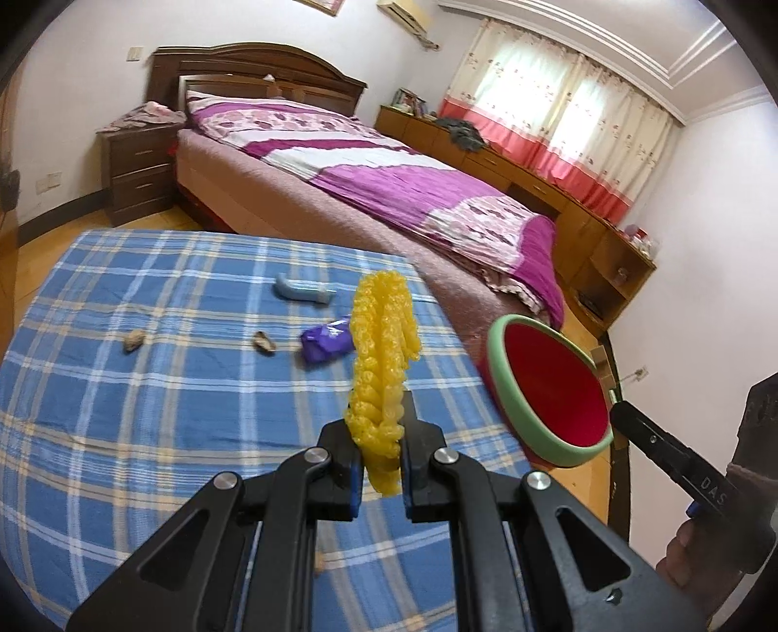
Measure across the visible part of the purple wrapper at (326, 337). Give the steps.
Physical size ≈ 3.6 cm
Opposite edges: (322, 325), (334, 359)
Size in pixels = sqrt((334 - 322)^2 + (359 - 325)^2) = 36 px
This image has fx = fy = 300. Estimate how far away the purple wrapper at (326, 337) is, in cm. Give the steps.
Distance from the camera = focal length * physical size / size in pixels = 300 * 3.6 / 36 = 30.0 cm
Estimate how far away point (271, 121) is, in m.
1.381
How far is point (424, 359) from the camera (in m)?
0.341
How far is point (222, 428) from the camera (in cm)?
19.6
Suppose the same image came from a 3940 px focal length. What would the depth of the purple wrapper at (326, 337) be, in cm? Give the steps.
Distance from the camera = focal length * physical size / size in pixels = 3940 * 3.6 / 36 = 394.0 cm
